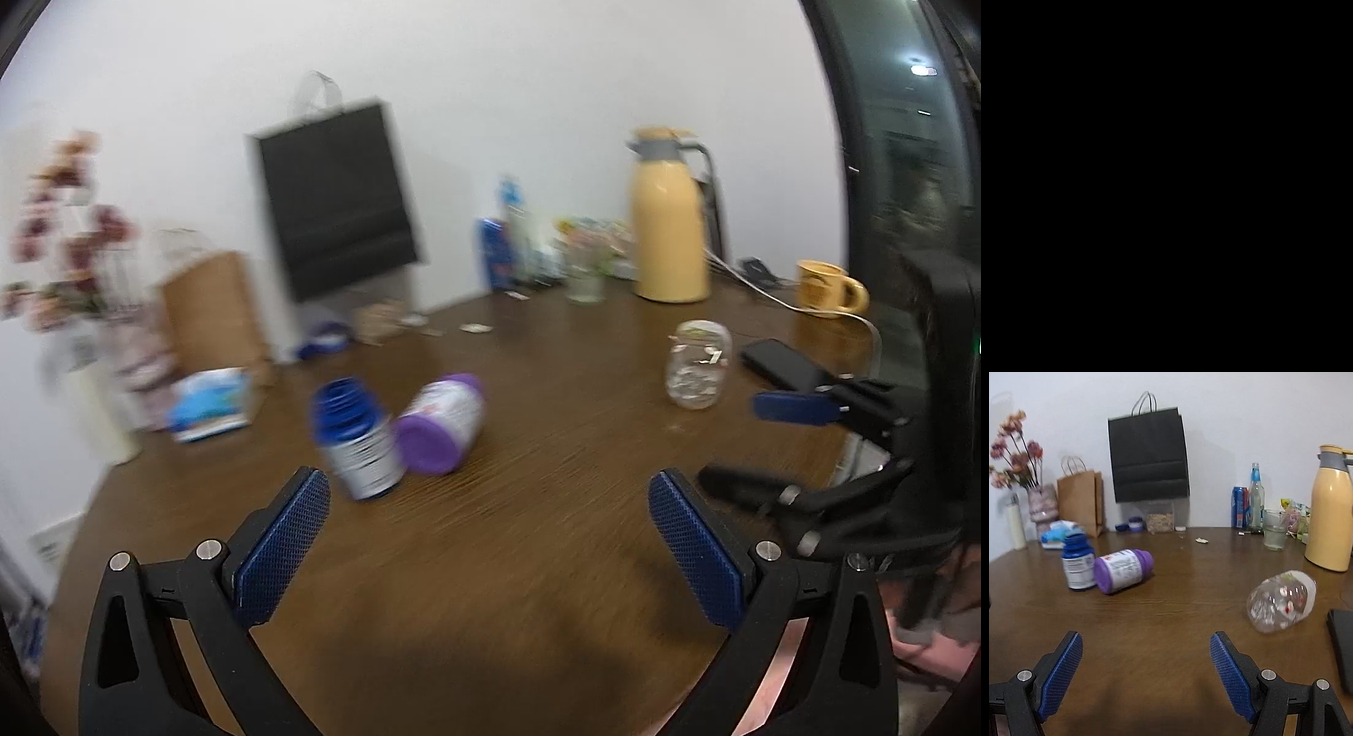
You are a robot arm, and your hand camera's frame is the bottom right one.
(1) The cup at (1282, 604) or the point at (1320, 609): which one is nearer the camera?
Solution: The cup at (1282, 604), it seems.
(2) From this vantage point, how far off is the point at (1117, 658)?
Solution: It's roughly 20.4 cm from the lens.
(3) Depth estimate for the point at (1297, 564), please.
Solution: Roughly 44.9 cm from the viewpoint.
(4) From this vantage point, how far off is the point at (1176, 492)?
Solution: The depth is 66.6 cm.
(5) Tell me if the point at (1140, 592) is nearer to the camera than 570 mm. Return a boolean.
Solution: true
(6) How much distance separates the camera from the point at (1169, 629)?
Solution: Roughly 25.4 cm from the viewpoint.
